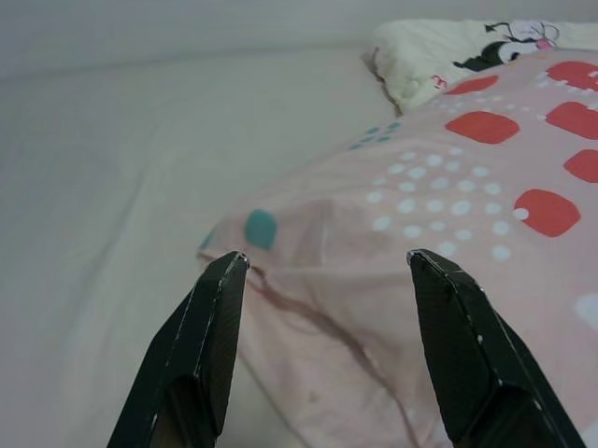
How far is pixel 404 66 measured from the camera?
2.190ft

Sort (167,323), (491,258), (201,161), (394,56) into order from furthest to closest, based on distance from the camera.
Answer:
(394,56)
(201,161)
(491,258)
(167,323)

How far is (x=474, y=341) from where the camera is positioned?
0.07m

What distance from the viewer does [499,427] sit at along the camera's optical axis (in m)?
0.07

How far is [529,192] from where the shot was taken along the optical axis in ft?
1.02

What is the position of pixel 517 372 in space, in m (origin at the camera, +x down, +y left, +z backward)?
(0.027, -0.038, -0.067)

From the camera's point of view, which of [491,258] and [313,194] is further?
[313,194]

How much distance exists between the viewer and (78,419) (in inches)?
14.12

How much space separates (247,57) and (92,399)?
0.71 metres

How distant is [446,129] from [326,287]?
0.20 metres

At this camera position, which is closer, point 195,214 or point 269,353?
point 269,353

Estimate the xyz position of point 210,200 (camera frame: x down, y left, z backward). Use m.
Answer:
(-0.033, 0.128, -0.524)

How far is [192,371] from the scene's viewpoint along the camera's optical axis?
0.07 meters

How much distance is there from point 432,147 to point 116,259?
393mm

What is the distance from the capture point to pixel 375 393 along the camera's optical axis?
1.066ft

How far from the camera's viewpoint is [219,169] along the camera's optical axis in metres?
0.57

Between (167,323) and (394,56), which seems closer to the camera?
(167,323)

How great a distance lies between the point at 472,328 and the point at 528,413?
0.055ft

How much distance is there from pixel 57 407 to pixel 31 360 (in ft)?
0.23

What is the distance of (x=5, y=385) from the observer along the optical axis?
39.4cm

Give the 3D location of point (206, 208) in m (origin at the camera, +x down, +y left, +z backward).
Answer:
(-0.021, 0.131, -0.514)

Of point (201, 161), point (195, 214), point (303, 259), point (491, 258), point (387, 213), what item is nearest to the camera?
point (491, 258)

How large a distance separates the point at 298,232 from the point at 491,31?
0.66 metres
